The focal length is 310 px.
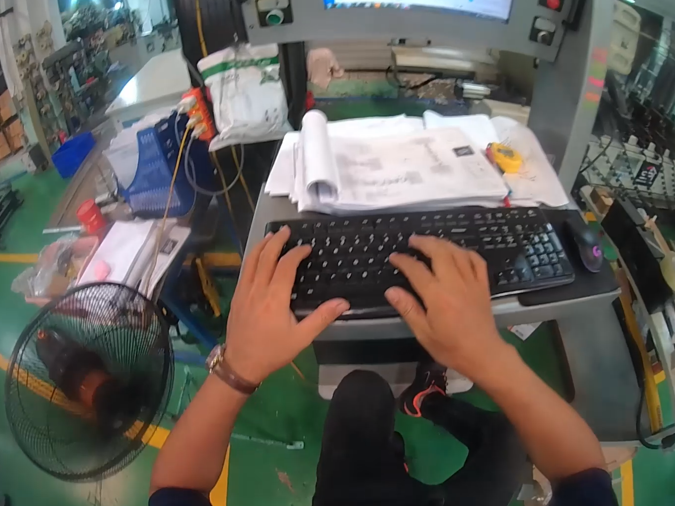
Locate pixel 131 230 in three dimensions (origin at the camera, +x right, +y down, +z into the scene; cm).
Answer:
(-65.1, -6.7, 79.8)

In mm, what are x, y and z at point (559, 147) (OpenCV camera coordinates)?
(489, -229, 507)

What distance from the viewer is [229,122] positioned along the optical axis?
2.150ft

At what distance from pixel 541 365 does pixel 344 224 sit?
4.480 feet

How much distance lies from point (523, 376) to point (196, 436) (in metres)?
0.374

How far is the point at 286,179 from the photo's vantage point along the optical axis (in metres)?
0.490

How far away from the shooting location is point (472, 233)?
1.294 feet

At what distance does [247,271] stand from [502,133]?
602 mm

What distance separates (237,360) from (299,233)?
0.610ft

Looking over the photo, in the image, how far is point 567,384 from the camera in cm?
106.1

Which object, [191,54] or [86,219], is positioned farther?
[86,219]

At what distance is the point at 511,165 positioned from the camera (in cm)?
49.5

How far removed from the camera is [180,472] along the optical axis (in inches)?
11.00

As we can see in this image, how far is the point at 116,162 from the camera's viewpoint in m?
0.778

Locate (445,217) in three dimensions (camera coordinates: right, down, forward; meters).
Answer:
(0.153, -0.050, 0.410)

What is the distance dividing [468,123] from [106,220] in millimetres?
1162

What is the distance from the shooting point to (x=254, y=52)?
628mm

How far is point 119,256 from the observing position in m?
0.737

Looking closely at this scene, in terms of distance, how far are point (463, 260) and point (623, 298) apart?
1013 millimetres
